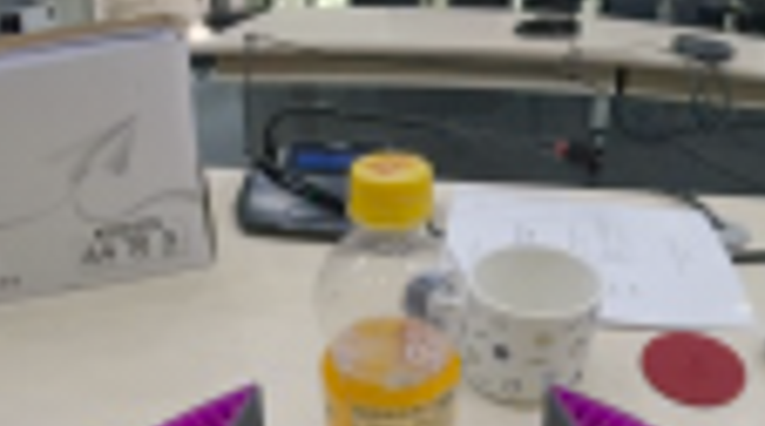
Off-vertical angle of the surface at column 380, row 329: 6 degrees
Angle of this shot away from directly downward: 64 degrees
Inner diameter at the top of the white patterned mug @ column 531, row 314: 8.5 cm
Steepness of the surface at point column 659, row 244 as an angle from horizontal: 2 degrees
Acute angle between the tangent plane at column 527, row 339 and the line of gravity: 2 degrees
